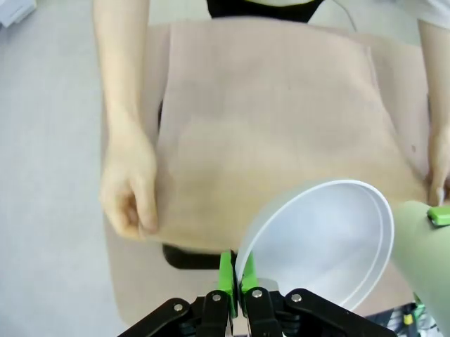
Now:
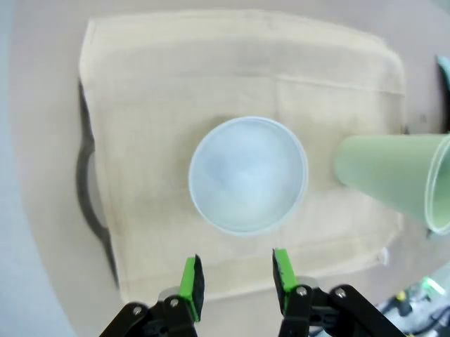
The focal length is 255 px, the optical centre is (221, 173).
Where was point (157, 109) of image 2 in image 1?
[194, 135]
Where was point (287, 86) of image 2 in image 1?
[282, 123]
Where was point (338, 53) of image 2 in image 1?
[324, 97]
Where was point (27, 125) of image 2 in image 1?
[108, 137]
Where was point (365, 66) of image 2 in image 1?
[348, 106]
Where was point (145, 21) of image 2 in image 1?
[189, 78]
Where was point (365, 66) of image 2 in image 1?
[349, 106]
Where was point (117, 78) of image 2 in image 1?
[170, 114]
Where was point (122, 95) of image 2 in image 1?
[173, 125]
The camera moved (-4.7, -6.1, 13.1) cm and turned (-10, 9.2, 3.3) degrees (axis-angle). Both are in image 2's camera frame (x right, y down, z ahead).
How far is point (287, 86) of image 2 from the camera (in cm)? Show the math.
In image 1: (282, 123)
Lens distortion: too large to triangulate
Estimated depth ~ 27.9 cm
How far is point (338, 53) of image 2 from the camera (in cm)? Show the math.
In image 1: (324, 97)
Lens distortion: too large to triangulate
Estimated depth ~ 29.2 cm
